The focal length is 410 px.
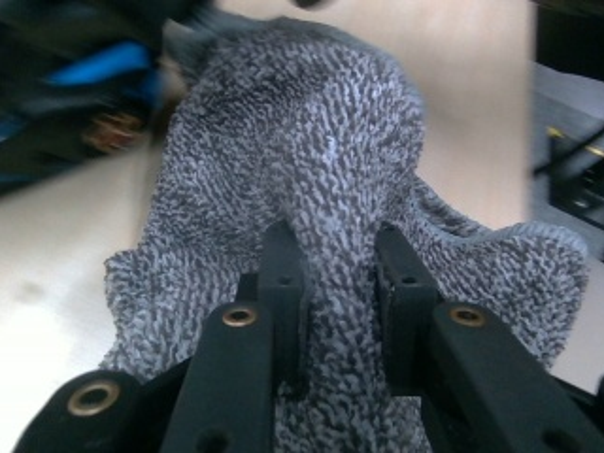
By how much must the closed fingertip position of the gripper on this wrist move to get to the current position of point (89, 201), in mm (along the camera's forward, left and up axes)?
(18, 76, 16)

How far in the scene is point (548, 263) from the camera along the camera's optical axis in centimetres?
8.8

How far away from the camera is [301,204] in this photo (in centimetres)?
8.5

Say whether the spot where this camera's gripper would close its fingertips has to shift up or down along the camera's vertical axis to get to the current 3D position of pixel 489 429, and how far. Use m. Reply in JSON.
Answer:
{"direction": "down", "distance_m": 0.017}

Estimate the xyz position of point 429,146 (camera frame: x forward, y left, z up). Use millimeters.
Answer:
(189, -58, 37)

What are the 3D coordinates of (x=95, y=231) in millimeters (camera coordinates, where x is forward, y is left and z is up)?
(127, 65, -1)

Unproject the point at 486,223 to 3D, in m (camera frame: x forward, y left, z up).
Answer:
(0.174, -0.077, 0.001)

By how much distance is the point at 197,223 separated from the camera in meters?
0.101

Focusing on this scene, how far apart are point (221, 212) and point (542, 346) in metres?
0.076

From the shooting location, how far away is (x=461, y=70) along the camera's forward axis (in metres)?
0.228

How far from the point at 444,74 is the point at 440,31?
0.041 m

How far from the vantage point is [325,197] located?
0.084 m

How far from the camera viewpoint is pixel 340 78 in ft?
0.299

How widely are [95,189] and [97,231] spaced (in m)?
0.016

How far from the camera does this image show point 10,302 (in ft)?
0.362

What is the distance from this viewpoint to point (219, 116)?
10.2 centimetres

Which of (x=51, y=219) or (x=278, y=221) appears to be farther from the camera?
(x=51, y=219)

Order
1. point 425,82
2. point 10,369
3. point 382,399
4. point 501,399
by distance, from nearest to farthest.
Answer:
point 501,399
point 382,399
point 10,369
point 425,82

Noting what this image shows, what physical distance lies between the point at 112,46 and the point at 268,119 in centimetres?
6.4

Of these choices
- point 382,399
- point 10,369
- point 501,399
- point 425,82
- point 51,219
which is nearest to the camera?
point 501,399

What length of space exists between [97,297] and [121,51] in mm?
74

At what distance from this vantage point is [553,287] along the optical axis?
8.7 centimetres

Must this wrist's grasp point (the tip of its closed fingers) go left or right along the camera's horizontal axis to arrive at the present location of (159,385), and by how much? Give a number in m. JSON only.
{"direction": "left", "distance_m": 0.028}

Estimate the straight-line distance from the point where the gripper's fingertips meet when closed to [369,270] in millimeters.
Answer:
35

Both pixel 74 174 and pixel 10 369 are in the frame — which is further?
pixel 74 174

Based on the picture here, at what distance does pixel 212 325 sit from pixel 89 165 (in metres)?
0.101

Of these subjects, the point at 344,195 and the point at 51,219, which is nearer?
the point at 344,195
